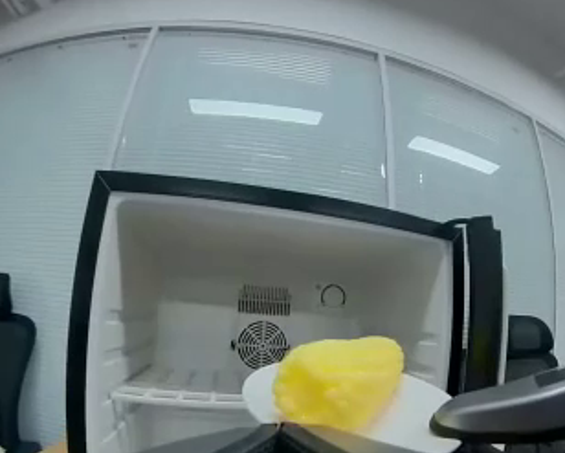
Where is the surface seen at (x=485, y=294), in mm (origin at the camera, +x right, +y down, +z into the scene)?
(215, 62, 249)

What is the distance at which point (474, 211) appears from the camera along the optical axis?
3.667 feet

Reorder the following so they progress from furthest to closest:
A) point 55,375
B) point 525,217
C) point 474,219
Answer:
1. point 525,217
2. point 55,375
3. point 474,219

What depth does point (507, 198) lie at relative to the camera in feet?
3.88

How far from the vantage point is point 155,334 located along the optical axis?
36.9cm

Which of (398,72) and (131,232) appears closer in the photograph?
(131,232)

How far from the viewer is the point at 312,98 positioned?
3.808 feet

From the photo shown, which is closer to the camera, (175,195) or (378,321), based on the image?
(175,195)

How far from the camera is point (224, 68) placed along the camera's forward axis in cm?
115.8

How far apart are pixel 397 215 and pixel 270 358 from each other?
0.921 ft

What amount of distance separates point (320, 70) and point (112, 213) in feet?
4.10

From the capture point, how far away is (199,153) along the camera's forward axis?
1.01 metres

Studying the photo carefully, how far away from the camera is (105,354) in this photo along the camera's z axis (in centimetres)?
20.8

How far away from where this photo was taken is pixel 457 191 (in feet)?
3.71

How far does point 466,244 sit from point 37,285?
1.21 m

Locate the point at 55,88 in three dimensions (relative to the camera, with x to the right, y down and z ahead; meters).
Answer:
(-1.018, -0.689, 1.052)

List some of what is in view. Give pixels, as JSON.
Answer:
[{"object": "corn", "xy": [338, 378]}]

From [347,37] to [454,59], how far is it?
2.182 ft
